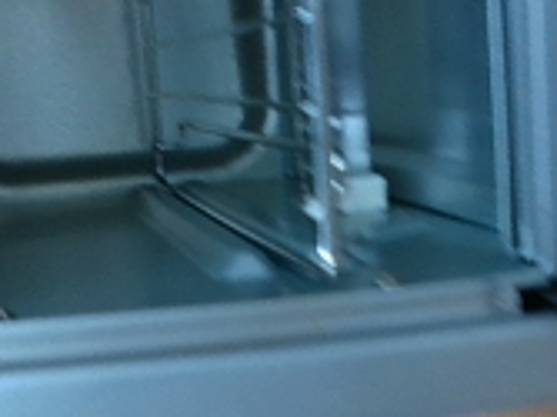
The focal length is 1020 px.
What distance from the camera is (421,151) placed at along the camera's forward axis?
0.994 ft

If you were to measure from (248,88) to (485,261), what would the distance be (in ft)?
0.70

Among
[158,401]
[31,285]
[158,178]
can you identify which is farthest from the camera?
[158,178]

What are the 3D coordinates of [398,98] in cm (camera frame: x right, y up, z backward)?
(3.7, 3.4, -30.8)

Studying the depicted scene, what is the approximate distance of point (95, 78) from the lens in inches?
16.25

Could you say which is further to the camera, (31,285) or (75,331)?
(31,285)

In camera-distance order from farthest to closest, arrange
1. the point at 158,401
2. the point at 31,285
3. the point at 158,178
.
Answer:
the point at 158,178
the point at 31,285
the point at 158,401

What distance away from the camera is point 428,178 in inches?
11.93

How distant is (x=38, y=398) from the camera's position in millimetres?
197

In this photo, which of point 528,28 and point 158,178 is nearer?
point 528,28

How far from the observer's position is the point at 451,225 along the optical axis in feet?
0.93

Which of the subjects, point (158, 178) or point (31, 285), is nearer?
point (31, 285)

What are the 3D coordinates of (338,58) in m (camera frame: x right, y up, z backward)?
(0.019, 0.047, -0.316)

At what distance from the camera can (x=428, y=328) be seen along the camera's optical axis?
20.8 cm

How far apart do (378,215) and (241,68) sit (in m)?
0.14

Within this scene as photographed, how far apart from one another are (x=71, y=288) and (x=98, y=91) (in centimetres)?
19.5

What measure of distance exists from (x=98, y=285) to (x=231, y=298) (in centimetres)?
3.8

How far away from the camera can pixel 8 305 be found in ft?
0.71

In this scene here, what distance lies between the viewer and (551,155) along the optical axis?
0.706ft

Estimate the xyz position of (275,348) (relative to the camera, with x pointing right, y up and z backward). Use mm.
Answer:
(-1, -28, -201)

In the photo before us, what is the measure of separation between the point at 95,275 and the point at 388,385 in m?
0.08

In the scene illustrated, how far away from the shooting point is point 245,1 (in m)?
0.42
